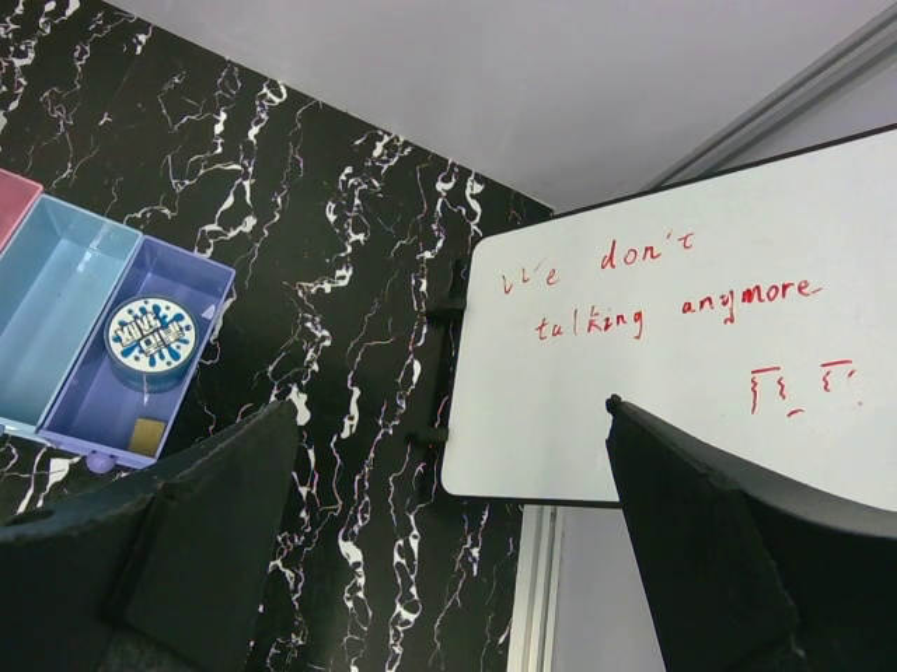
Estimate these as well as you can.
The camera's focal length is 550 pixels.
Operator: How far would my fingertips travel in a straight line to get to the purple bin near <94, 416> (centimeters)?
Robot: 41.0
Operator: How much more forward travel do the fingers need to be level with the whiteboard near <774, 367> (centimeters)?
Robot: 16.1
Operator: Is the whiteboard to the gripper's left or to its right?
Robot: right
